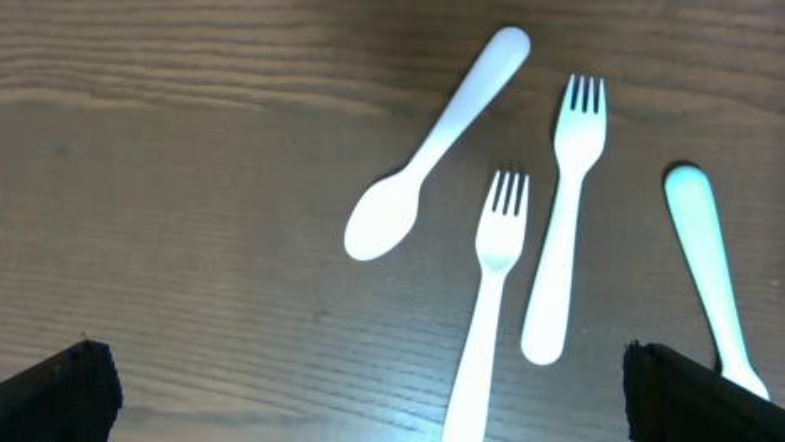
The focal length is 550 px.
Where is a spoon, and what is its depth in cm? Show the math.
Location: (384, 214)
Edges: (355, 258), (511, 27)
Size in the image = sqrt((511 - 355)**2 + (258 - 27)**2) = 279 px
Real size ~ 16.1 cm
Depth = focal length * real size / size in the image = 550 * 16.1 / 279 = 31.7 cm
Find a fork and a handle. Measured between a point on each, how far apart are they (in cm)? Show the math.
Fork: pixel (582, 118), depth ~ 29.9 cm
Handle: pixel (503, 54), depth ~ 31.3 cm
Gap across the image ~ 5.5 cm
Depth gap = 31.3 - 29.9 = 1.4 cm
Distance = sqrt(gap across the image**2 + depth gap**2) = sqrt(5.5**2 + 1.4**2) = 5.7 cm
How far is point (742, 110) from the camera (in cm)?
29.0
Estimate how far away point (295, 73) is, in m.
0.339
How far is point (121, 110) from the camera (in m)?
0.359
